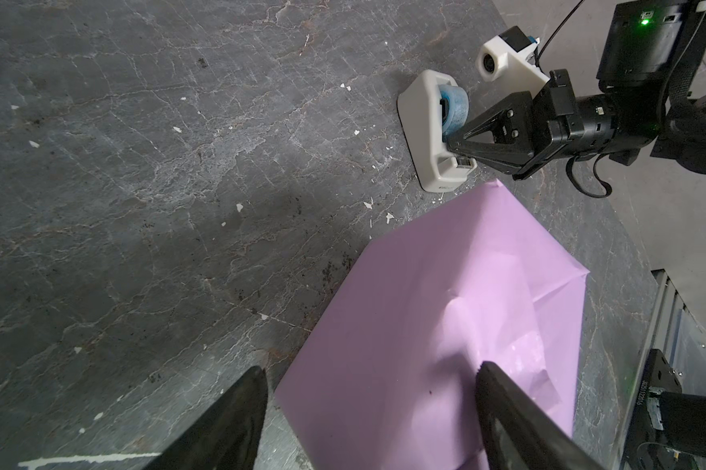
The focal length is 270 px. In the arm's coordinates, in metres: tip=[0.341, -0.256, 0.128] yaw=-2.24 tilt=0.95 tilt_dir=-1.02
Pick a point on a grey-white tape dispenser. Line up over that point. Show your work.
Grey-white tape dispenser: pixel (425, 142)
Going straight down, the gripper lands at: (369, 384)
Error right in the picture ≈ 0.109 m
Error up in the picture ≈ 0.202 m
Picture right, in the arm's axes = (cos(yaw), sin(yaw)) = (cos(-2.24), sin(-2.24)) = (-0.620, -0.784)
Picture up, in the arm's axes = (-sin(yaw), cos(yaw)) = (0.784, -0.620)
Move = error right × picture right + error up × picture up = 0.109 × (-0.620, -0.784) + 0.202 × (0.784, -0.620) = (0.091, -0.211) m
Goal = tip + move = (0.341, -0.256) + (0.091, -0.211) = (0.432, -0.467) m
Distance to move = √(0.091² + (-0.211)²) = 0.230 m
Lined up before moving (within 0.02 m)? 0.230 ≥ 0.02, so no
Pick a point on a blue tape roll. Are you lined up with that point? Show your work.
Blue tape roll: pixel (456, 107)
Going straight down, the gripper lands at: (369, 384)
Error right in the picture ≈ 0.124 m
Error up in the picture ≈ 0.223 m
Picture right, in the arm's axes = (cos(yaw), sin(yaw)) = (cos(-2.24), sin(-2.24)) = (-0.620, -0.784)
Picture up, in the arm's axes = (-sin(yaw), cos(yaw)) = (0.784, -0.620)
Move = error right × picture right + error up × picture up = 0.124 × (-0.620, -0.784) + 0.223 × (0.784, -0.620) = (0.098, -0.235) m
Goal = tip + move = (0.341, -0.256) + (0.098, -0.235) = (0.439, -0.491) m
Distance to move = √(0.098² + (-0.235)²) = 0.255 m
Lined up (within 0.02 m)? 0.255 ≥ 0.02, so no
